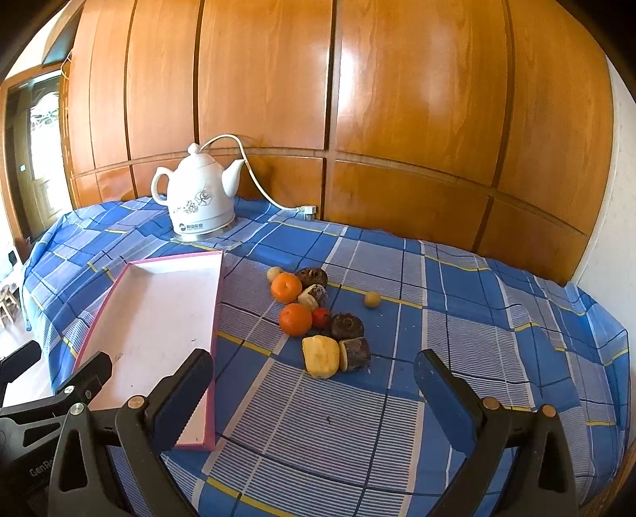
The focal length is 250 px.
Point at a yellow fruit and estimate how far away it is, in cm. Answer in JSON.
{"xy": [321, 350], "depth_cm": 24.6}
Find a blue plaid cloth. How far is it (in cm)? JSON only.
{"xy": [349, 444], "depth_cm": 18.5}
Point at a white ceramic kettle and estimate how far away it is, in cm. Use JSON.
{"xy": [202, 191], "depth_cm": 42.1}
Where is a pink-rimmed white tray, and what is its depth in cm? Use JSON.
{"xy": [158, 313], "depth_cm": 29.4}
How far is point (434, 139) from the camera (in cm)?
40.1
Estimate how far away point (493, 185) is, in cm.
40.4
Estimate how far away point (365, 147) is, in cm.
46.1
